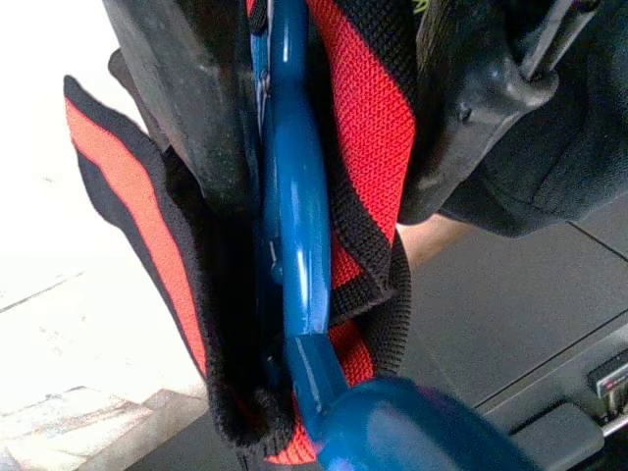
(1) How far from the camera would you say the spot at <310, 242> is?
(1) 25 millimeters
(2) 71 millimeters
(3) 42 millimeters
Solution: (2) 71 millimeters
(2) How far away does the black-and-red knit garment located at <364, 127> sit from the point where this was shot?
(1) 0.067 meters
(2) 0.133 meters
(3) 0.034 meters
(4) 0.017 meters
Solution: (1) 0.067 meters
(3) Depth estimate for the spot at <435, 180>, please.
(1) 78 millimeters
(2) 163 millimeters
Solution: (1) 78 millimeters
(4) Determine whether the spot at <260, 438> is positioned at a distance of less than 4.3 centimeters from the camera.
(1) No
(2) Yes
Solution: (1) No
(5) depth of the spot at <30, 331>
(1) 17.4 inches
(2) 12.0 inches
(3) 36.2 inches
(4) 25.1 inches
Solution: (3) 36.2 inches
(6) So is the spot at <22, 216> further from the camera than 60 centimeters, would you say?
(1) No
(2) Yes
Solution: (2) Yes
